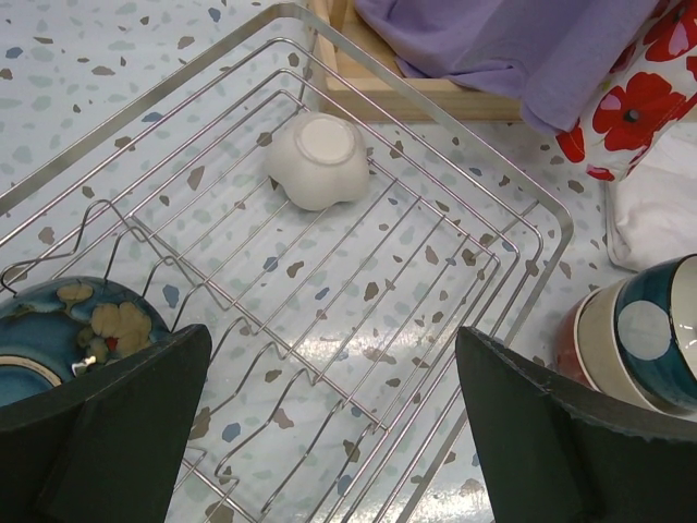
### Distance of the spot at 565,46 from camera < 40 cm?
Yep

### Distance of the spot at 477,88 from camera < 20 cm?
Nope

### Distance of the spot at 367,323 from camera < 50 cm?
Yep

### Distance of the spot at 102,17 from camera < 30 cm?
Nope

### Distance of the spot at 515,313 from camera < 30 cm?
Nope

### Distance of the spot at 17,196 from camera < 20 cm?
Nope

